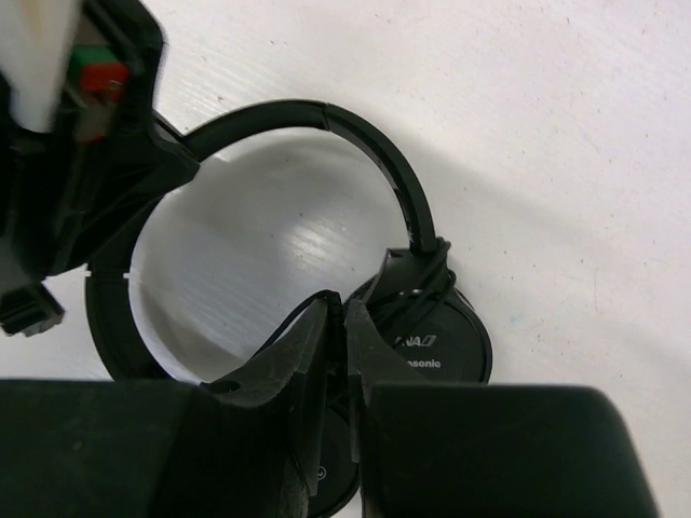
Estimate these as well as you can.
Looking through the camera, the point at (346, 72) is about 8.4 in away.
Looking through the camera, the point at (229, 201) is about 8.3 in away.
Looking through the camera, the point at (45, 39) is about 2.8 in away.
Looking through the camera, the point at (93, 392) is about 1.3 in away.
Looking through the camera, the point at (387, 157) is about 7.0 in away.
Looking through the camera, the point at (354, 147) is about 8.4 in away.
